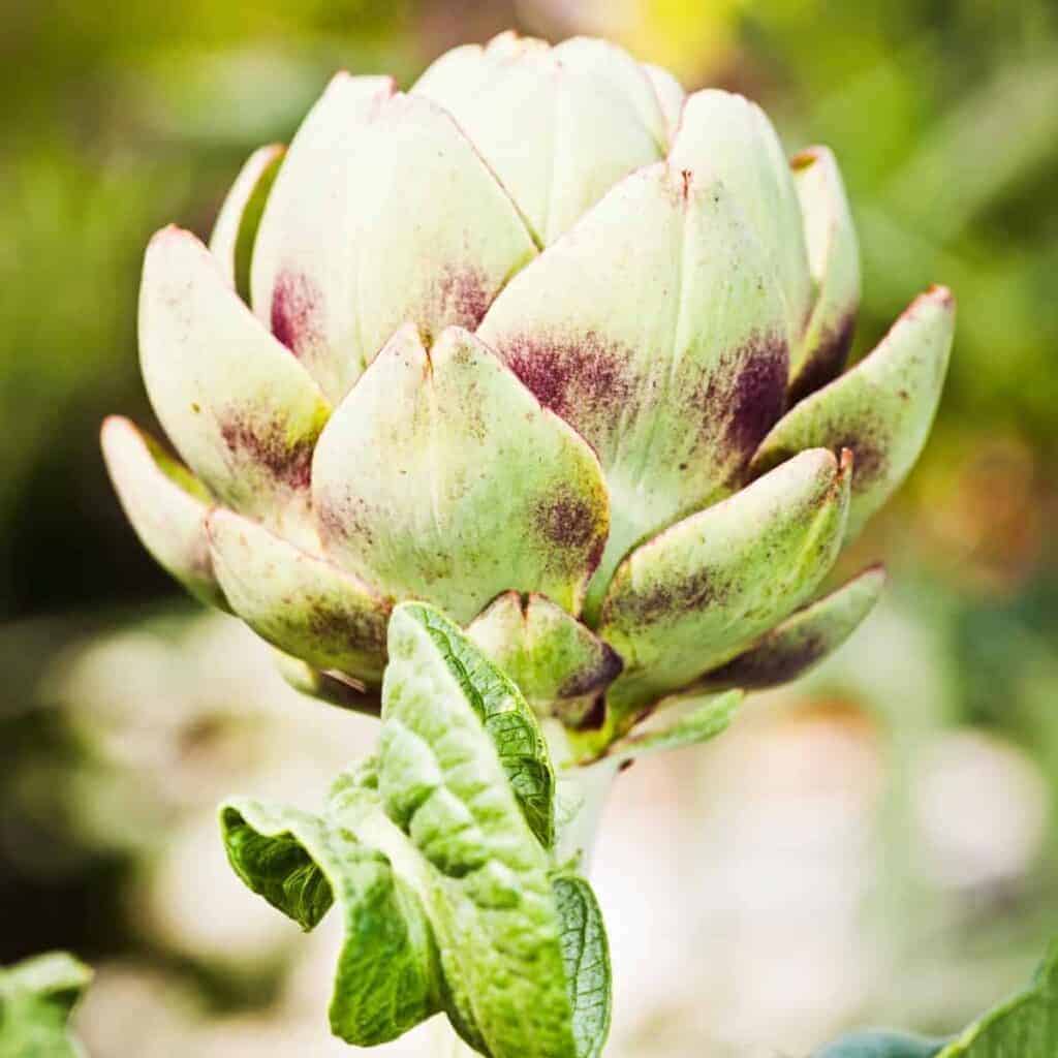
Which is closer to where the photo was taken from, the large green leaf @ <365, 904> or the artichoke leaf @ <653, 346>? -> The large green leaf
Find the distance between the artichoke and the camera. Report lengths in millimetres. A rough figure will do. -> 292 millimetres
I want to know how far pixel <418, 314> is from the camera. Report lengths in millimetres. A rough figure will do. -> 295 millimetres
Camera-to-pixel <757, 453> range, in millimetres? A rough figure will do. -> 303 millimetres
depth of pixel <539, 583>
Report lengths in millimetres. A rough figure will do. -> 294 millimetres
